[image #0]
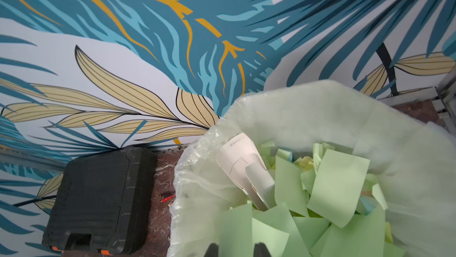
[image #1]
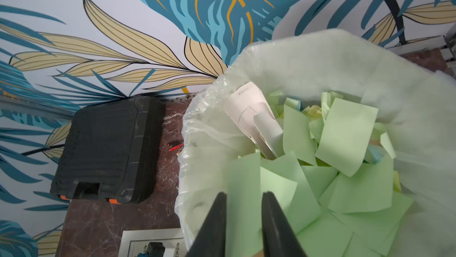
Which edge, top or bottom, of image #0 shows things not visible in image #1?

top

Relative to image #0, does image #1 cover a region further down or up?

down

